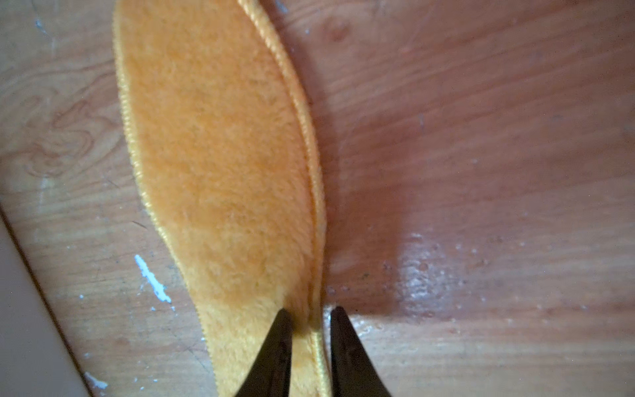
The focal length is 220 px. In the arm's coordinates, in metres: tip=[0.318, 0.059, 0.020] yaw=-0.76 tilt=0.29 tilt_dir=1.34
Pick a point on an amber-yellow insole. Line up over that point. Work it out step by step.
Amber-yellow insole: at (221, 137)
Where the gripper would land: (313, 314)
Gap right in the picture ~ -0.037 m
Gap up in the picture ~ 0.071 m
Picture right, in the arm's axes = (cos(yaw), sin(yaw)) = (cos(-0.76), sin(-0.76)) = (0.725, -0.689)
Picture up, in the arm's axes = (-sin(yaw), cos(yaw)) = (0.689, 0.725)
Move = gap right * picture right + gap up * picture up = -0.037 * (0.725, -0.689) + 0.071 * (0.689, 0.725) = (0.022, 0.077) m
New position = tip + move = (0.318, 0.059) + (0.022, 0.077) = (0.340, 0.136) m
Length of the move = sqrt(0.022**2 + 0.077**2) = 0.080 m
Lined up to begin with (within 0.02 m)? 0.080 >= 0.02, so no
